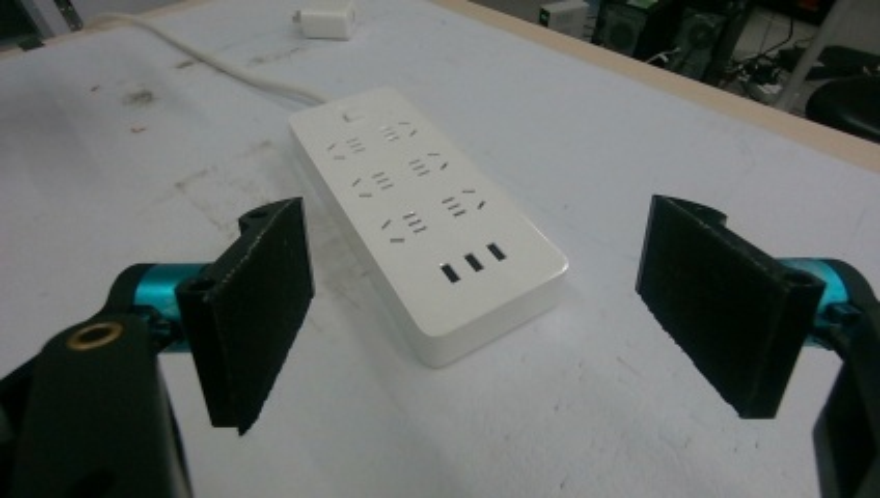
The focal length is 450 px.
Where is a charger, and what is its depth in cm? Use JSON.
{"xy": [335, 25], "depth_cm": 46.8}
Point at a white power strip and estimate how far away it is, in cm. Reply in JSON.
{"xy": [459, 258], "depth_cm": 23.2}
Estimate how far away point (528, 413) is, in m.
0.21
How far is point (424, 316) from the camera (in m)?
0.21
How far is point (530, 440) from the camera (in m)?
0.20
